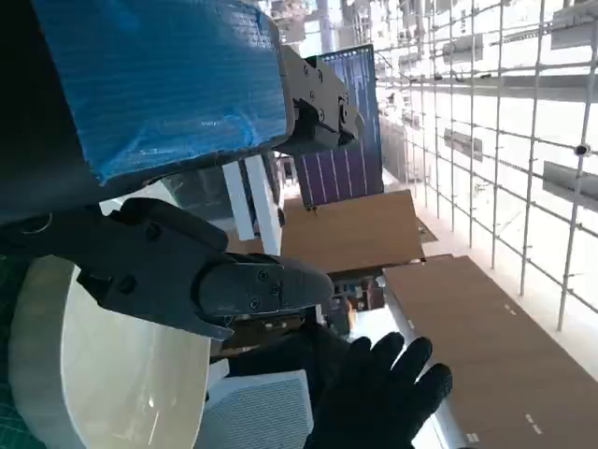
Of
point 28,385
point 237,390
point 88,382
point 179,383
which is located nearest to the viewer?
point 28,385

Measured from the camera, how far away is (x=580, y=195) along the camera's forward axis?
7.854 feet

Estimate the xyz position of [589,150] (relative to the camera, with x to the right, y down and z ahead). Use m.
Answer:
(1.826, -0.481, 2.273)

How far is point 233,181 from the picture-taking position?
142.3cm

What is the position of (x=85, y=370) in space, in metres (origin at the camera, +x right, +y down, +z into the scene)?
(-0.158, 0.107, 0.269)

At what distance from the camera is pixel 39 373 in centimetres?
19.3

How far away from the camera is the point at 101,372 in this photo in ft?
0.944

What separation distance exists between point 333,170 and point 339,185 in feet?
0.256

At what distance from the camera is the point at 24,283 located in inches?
8.89

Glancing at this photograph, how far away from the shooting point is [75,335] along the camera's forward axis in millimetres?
266

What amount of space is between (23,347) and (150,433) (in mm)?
176

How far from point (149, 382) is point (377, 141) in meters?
1.390

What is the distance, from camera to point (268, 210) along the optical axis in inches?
57.88

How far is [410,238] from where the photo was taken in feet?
9.994

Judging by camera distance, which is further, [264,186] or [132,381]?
[264,186]

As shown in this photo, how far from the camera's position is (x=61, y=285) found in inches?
8.24

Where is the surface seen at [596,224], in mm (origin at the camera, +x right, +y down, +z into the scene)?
(1915, -18, 2324)

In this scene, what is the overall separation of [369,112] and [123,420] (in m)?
1.412

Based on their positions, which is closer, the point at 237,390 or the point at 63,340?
the point at 63,340

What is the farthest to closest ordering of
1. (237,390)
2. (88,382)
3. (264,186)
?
(264,186), (237,390), (88,382)

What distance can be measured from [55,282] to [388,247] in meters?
2.949

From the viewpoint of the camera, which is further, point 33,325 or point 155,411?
point 155,411

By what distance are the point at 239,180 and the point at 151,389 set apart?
112.0 cm
